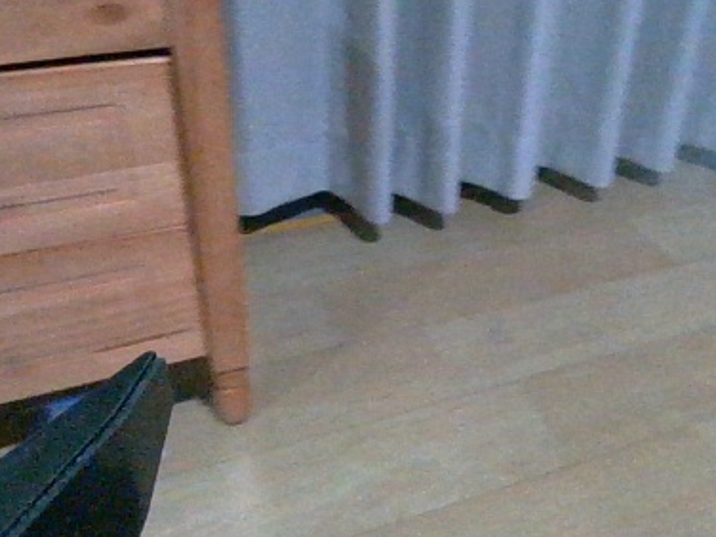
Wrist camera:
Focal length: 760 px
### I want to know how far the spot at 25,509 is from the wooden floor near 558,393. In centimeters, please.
78.5 centimetres

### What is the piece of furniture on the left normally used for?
It is normally used for storing things such as clothes or other household items.

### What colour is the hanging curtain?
The curtain is a pale bluish grey.

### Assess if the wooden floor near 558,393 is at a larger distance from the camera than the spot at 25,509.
Yes.

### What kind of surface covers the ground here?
A light wood-look floor.

